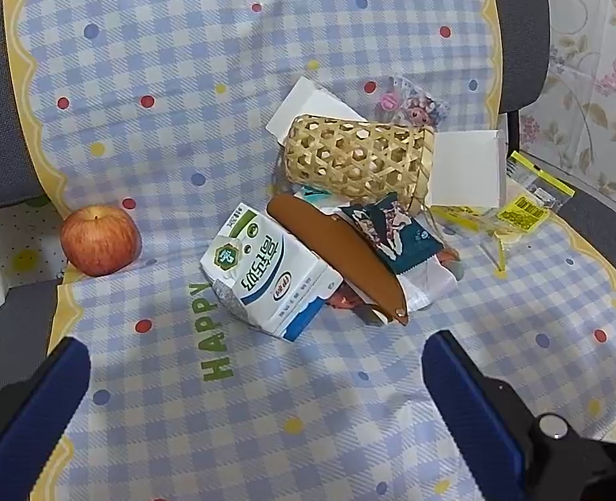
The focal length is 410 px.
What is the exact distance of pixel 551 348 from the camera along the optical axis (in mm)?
311

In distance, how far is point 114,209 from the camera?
1.316 feet

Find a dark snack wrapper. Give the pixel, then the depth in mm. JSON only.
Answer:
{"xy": [391, 231], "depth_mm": 319}

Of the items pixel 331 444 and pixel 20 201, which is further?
pixel 20 201

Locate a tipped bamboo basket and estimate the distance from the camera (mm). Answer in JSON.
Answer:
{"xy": [354, 157], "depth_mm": 368}

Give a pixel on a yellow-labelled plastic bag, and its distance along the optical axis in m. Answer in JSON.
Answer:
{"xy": [522, 211], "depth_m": 0.471}

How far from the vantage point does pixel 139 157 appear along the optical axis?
14.93 inches

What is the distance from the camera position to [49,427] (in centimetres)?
7.6

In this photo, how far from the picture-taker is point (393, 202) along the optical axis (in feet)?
1.086

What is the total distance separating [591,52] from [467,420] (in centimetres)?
70.0

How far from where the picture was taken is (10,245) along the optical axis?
504 mm

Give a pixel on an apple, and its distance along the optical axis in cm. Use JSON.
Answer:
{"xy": [100, 241], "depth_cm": 36.5}

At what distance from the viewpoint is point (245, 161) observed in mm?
424

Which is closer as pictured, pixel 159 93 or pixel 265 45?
pixel 159 93

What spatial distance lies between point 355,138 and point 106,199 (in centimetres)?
26.3

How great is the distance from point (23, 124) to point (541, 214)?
590mm

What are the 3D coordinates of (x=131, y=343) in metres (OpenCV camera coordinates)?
(-0.147, 0.080, 0.322)

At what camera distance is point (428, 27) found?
1.417 feet

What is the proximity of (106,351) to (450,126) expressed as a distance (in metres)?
0.484

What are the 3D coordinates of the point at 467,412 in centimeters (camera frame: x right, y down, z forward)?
(3.8, 3.8, 8.7)

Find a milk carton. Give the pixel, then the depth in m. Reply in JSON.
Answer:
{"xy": [267, 275], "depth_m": 0.310}

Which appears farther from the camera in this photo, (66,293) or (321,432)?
(66,293)
